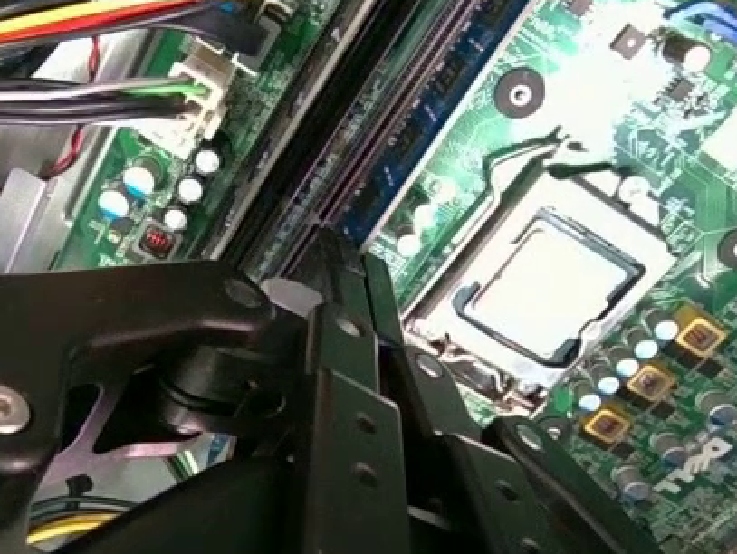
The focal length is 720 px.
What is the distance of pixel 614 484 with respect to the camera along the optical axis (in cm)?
23.8

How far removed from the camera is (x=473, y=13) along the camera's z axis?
0.17 meters

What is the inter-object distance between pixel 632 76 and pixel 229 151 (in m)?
0.10

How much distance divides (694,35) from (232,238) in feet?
0.38

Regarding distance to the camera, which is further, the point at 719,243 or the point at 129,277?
the point at 719,243

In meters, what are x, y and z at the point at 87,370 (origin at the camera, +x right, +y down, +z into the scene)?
(-0.037, 0.012, 0.090)

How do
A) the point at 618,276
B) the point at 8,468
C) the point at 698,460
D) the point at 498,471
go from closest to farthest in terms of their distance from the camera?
the point at 8,468 → the point at 498,471 → the point at 618,276 → the point at 698,460

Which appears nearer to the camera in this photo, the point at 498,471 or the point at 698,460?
the point at 498,471

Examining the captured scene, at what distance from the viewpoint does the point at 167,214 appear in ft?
0.59

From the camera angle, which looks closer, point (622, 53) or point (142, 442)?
point (142, 442)

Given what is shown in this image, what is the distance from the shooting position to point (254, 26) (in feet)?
0.47

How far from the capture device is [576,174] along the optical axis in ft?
0.62

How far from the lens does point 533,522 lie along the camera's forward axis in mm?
93

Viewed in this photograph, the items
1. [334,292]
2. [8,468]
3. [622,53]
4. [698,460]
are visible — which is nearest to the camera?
[8,468]

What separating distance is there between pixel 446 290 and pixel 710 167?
0.234ft

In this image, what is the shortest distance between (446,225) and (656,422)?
9.5 cm

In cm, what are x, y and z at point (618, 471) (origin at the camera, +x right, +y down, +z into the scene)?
(7.9, 6.2, 23.5)

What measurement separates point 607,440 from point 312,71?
144 mm

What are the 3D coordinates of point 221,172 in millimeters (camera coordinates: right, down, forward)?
(-37, -26, 180)

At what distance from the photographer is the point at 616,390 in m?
0.21

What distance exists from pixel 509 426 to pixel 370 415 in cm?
3.8

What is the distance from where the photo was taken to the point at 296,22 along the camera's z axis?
0.17 m

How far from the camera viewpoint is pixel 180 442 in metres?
0.11
